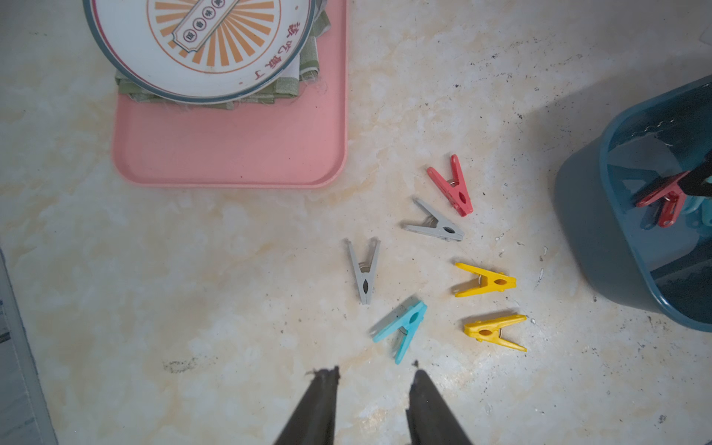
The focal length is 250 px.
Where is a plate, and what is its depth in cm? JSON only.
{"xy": [201, 51], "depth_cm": 23.5}
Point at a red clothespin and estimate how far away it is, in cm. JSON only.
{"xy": [456, 192], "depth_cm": 23.4}
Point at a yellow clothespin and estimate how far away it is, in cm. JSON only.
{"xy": [483, 331], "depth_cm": 22.9}
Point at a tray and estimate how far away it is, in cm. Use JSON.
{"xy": [258, 145], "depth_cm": 24.4}
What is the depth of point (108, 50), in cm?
21.2
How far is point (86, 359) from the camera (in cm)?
22.5
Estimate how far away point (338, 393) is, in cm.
22.4
